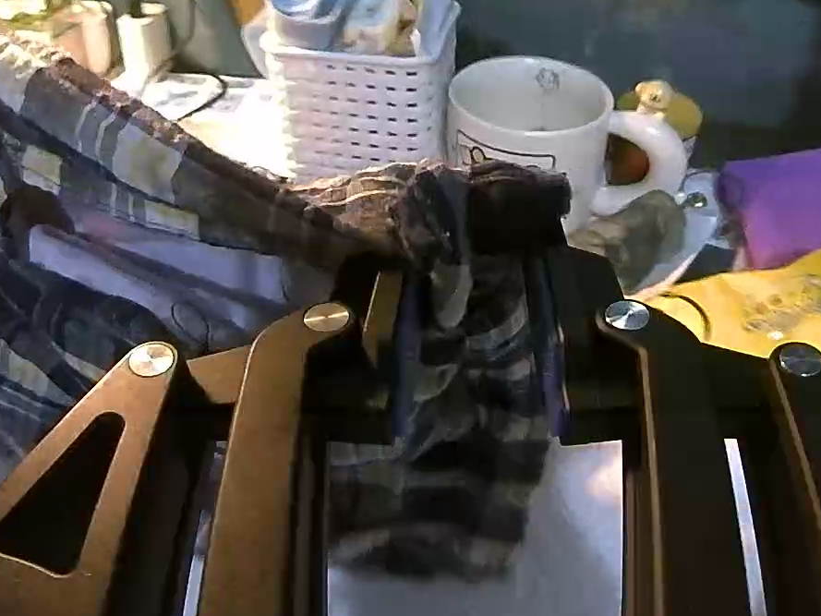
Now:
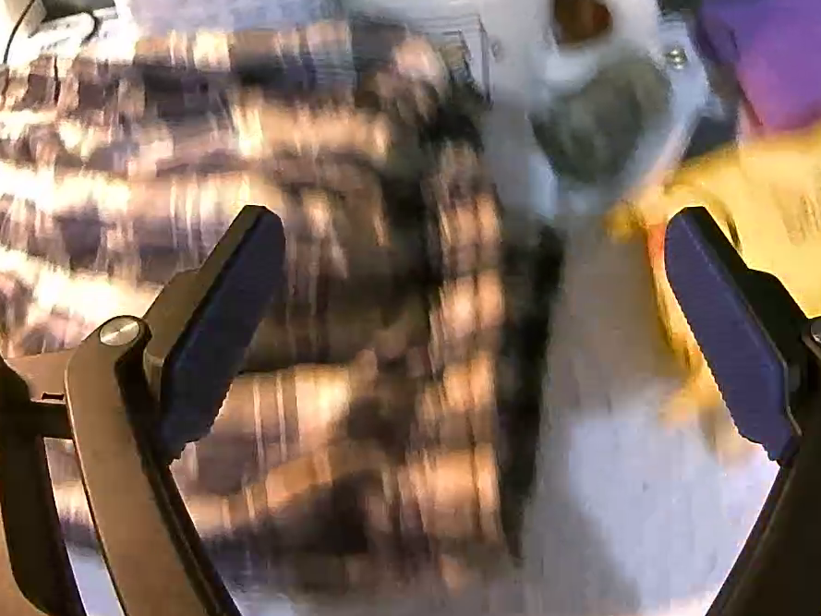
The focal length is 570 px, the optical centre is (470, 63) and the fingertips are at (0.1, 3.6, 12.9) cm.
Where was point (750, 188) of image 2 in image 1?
[725, 299]
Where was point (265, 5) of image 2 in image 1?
[396, 114]
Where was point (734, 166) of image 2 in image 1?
[714, 281]
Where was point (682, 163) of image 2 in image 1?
[681, 278]
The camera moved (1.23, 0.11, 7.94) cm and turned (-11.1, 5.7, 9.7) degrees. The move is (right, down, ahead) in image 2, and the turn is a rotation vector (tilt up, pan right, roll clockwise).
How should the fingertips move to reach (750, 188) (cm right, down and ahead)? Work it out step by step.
Match in image 1: (725, 299)
Lens distortion: too large to triangulate
Estimated depth ≈ 16.0 cm
Right of the camera ≈ 8.8 cm
Down from the camera ≈ 3.9 cm
From the fingertips = (right, down, depth) - fingertips = (8.8, 3.9, 16.0) - (0.1, 3.6, 12.9) = (8.7, 0.3, 3.1) cm
Between the fingers? no
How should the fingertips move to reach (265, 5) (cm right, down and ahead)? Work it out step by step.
Match in image 1: (396, 114)
Lens distortion: too large to triangulate
Estimated depth ≈ 21.6 cm
Right of the camera ≈ -8.2 cm
Down from the camera ≈ -2.3 cm
From the fingertips = (right, down, depth) - fingertips = (-8.2, -2.3, 21.6) - (0.1, 3.6, 12.9) = (-8.3, -5.9, 8.7) cm
Between the fingers? no
